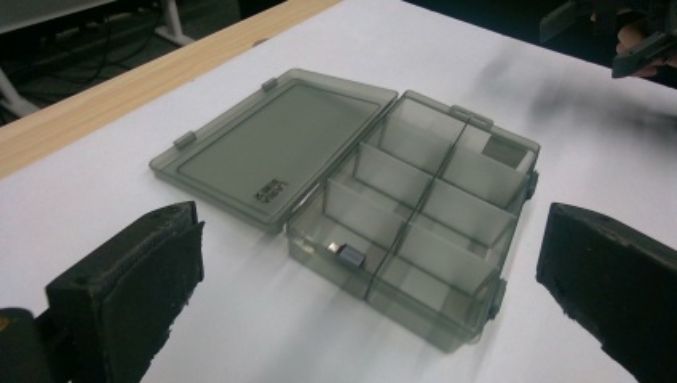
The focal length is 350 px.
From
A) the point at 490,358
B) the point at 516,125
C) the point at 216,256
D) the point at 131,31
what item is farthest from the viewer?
the point at 131,31

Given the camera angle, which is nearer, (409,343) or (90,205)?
(409,343)

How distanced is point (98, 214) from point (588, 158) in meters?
0.453

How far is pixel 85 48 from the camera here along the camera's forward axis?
1.597m

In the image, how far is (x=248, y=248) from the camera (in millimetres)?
249

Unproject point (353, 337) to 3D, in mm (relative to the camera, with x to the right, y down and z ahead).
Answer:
(10, 92, 215)

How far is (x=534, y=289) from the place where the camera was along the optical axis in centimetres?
24.9

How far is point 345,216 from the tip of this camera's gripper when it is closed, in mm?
146

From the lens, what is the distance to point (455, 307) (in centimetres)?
23.3

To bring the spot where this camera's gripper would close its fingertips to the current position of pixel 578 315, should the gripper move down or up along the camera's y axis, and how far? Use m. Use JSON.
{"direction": "down", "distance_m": 0.021}

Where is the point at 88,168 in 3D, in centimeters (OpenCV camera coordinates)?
(-20.6, -1.9, 28.4)

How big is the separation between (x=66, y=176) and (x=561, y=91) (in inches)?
21.40

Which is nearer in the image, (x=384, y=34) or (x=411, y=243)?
(x=411, y=243)

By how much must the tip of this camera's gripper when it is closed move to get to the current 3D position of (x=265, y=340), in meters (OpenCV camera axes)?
(-0.054, 0.084, 0.096)

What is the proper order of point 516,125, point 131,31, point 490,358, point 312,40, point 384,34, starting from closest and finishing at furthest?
point 490,358 → point 516,125 → point 312,40 → point 384,34 → point 131,31

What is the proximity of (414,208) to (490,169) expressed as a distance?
6.9 cm

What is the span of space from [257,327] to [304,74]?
0.275m

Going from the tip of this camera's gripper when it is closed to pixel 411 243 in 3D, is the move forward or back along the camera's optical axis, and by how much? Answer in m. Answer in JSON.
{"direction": "forward", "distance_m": 0.126}

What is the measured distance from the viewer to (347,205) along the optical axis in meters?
0.249

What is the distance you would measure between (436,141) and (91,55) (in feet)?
6.086

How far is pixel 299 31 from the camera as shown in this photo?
480 mm

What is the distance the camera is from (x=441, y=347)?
0.695 feet

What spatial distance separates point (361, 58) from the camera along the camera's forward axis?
0.448m

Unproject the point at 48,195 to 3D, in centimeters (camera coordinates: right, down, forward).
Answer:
(-22.2, 0.4, 26.3)

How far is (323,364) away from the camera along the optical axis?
203mm

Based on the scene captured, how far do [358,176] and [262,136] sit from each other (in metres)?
0.101

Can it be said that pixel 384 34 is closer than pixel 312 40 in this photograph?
No
